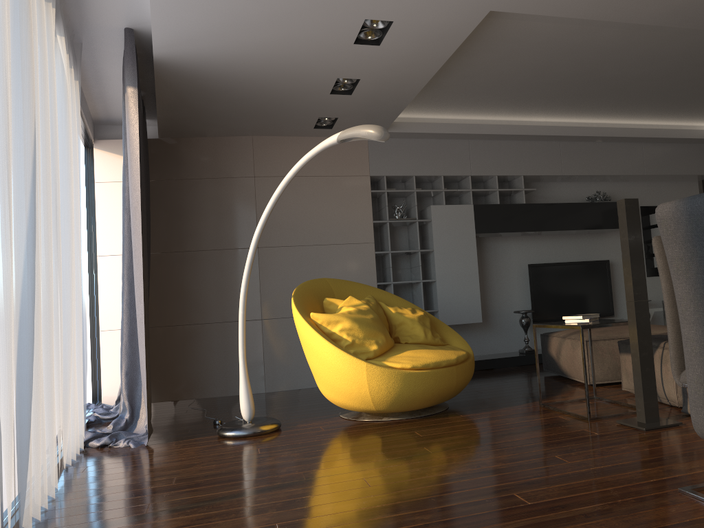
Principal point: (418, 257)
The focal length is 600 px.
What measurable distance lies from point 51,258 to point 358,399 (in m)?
1.88

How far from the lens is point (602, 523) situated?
2002mm

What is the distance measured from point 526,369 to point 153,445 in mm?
3677

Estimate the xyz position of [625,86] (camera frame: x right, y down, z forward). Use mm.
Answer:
(1988, -1650, 5811)

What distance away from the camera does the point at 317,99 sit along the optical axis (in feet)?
16.5

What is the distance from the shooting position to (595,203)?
23.2 ft

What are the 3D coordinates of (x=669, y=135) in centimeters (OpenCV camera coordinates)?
(300, -146, 721)

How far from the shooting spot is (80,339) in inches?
146

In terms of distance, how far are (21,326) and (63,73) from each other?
1810 mm

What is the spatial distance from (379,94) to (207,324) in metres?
2.70

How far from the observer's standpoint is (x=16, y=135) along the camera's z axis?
2.29 metres

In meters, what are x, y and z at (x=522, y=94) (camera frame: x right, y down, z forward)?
(1.01, -1.58, 5.84)

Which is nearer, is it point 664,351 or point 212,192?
point 664,351

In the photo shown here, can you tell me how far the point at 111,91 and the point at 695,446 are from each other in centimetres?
500

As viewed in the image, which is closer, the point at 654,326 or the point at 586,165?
the point at 654,326

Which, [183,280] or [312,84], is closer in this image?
[312,84]

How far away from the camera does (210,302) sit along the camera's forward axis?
18.9 ft

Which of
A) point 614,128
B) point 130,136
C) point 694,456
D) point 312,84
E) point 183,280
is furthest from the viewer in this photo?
point 614,128

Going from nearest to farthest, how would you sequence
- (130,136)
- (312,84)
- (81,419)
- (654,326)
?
(81,419) < (130,136) < (312,84) < (654,326)

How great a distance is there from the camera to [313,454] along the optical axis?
3.23m

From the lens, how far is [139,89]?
421 centimetres

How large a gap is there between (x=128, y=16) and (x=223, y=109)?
52.8 inches

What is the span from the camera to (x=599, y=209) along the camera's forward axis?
7073 mm
